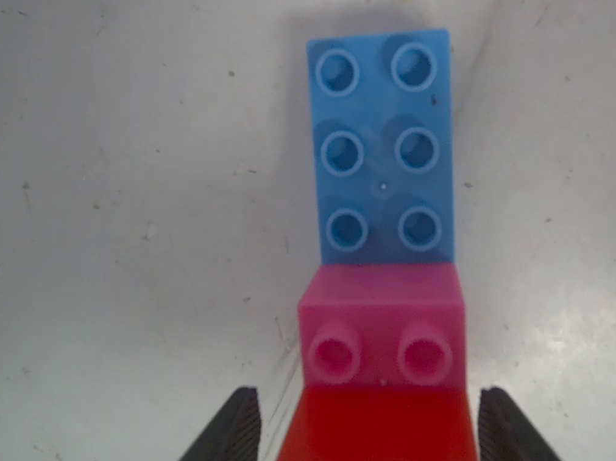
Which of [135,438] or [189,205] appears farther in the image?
[135,438]

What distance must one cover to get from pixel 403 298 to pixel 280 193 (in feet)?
0.17

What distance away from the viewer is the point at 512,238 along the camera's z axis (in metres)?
0.10

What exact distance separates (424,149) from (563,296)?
57 mm

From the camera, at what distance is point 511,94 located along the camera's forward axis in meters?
0.09

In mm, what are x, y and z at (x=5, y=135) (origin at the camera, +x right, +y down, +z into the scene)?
(-90, -28, 138)

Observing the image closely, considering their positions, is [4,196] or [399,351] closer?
[399,351]

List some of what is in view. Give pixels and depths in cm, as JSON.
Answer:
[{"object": "red brick", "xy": [377, 459], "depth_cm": 6.8}, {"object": "long light-blue brick", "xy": [380, 148], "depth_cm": 8.8}, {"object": "pink brick", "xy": [380, 326], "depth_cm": 7.8}]

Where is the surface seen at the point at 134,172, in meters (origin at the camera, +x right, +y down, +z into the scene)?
(-0.049, -0.017, 0.129)

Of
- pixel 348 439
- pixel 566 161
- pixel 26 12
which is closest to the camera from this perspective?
pixel 348 439

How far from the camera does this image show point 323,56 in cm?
8.3

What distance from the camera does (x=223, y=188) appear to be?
0.402 ft

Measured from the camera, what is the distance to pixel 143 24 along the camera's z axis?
0.12 metres

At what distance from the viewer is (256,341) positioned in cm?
13.3

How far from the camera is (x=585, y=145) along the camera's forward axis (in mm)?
92

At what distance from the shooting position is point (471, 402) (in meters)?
0.12
